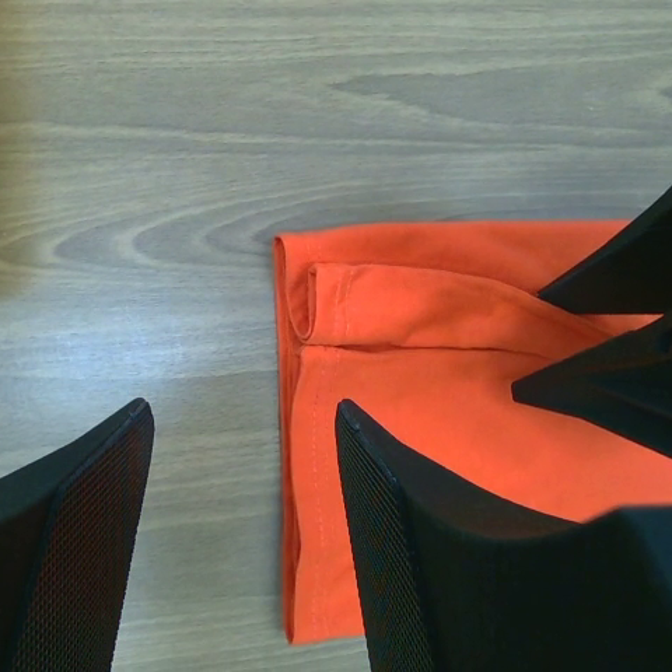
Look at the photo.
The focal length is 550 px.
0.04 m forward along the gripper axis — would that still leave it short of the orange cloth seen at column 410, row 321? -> yes
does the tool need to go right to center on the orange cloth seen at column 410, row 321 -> yes
